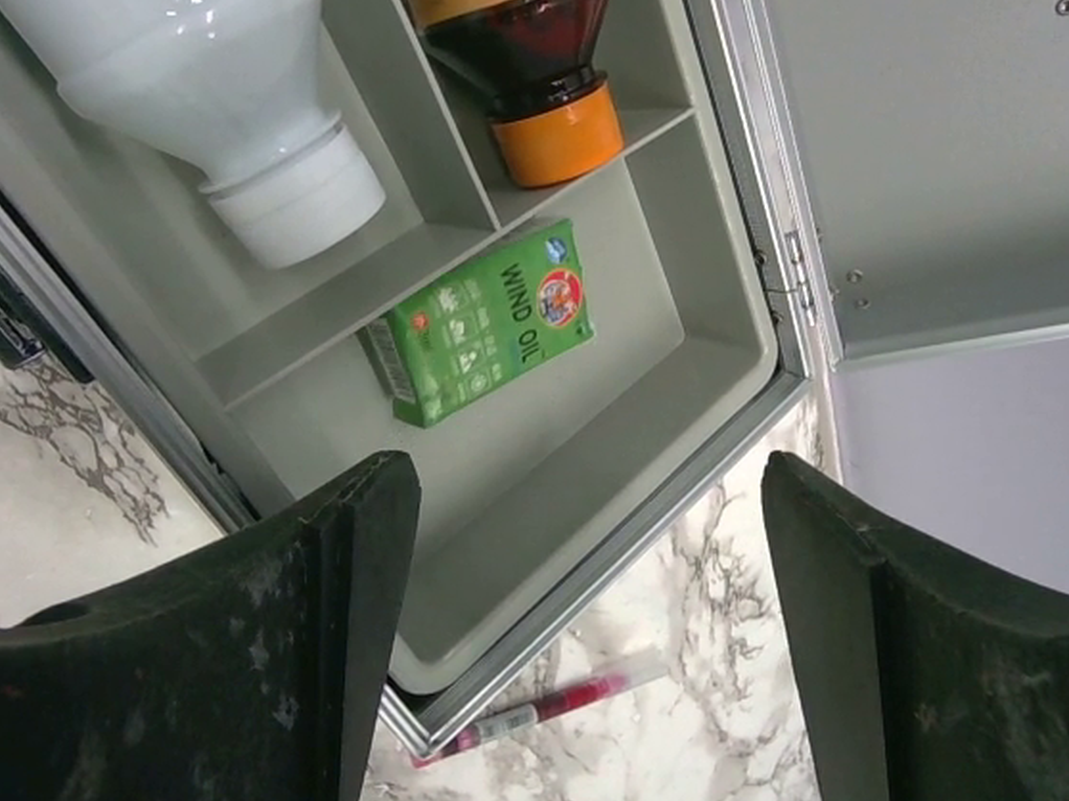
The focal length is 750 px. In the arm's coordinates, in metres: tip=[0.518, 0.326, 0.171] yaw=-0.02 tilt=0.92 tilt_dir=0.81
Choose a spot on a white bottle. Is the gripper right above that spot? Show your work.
White bottle: at (207, 58)
Going straight down, the gripper lands at: (464, 416)
Error right in the image ≈ -0.054 m
Error up in the image ≈ 0.075 m
Image right, in the arm's axes = (cos(yaw), sin(yaw)) = (cos(-0.02), sin(-0.02)) = (1.000, -0.020)
Image up, in the arm's axes = (-sin(yaw), cos(yaw)) = (0.020, 1.000)
Move = error right × image right + error up × image up = -0.054 × (1.000, -0.020) + 0.075 × (0.020, 1.000) = (-0.052, 0.076) m
New position = tip + move = (0.518, 0.326) + (-0.052, 0.076) = (0.466, 0.402) m
Distance to move = √((-0.052)² + 0.076²) = 0.092 m
Lined up (within 0.02 m)? 0.092 ≥ 0.02, so no
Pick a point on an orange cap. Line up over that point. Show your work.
Orange cap: at (562, 137)
Going straight down, the gripper lands at: (464, 416)
Error right in the image ≈ 0.020 m
Error up in the image ≈ 0.065 m
Image right, in the arm's axes = (cos(yaw), sin(yaw)) = (cos(-0.02), sin(-0.02)) = (1.000, -0.020)
Image up, in the arm's axes = (-sin(yaw), cos(yaw)) = (0.020, 1.000)
Move = error right × image right + error up × image up = 0.020 × (1.000, -0.020) + 0.065 × (0.020, 1.000) = (0.021, 0.065) m
New position = tip + move = (0.518, 0.326) + (0.021, 0.065) = (0.539, 0.391) m
Distance to move = √(0.021² + 0.065²) = 0.068 m
Lined up before the move (within 0.02 m)? 0.068 ≥ 0.02, so no
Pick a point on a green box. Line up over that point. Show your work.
Green box: at (485, 326)
Going straight down, the gripper lands at: (464, 416)
Error right in the image ≈ 0.006 m
Error up in the image ≈ 0.022 m
Image right, in the arm's axes = (cos(yaw), sin(yaw)) = (cos(-0.02), sin(-0.02)) = (1.000, -0.020)
Image up, in the arm's axes = (-sin(yaw), cos(yaw)) = (0.020, 1.000)
Move = error right × image right + error up × image up = 0.006 × (1.000, -0.020) + 0.022 × (0.020, 1.000) = (0.006, 0.022) m
New position = tip + move = (0.518, 0.326) + (0.006, 0.022) = (0.524, 0.348) m
Distance to move = √(0.006² + 0.022²) = 0.023 m
Lined up before the move (within 0.02 m)? 0.023 ≥ 0.02, so no
